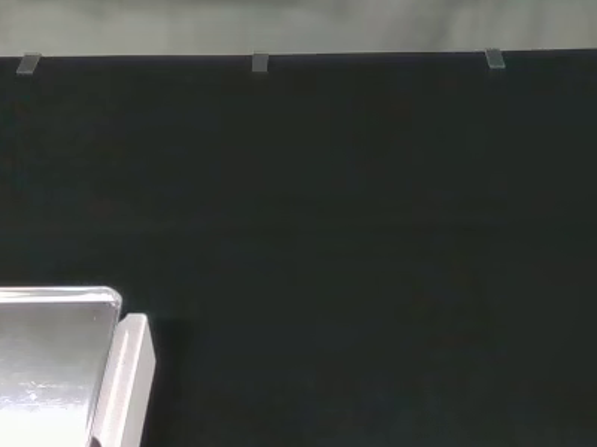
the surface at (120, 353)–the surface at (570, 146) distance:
20 inches.
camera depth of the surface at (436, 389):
26 inches.
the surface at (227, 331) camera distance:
28 inches.
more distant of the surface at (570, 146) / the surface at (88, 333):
The surface at (570, 146).
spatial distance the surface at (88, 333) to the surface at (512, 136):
20 inches.
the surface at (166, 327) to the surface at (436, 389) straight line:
8 inches.
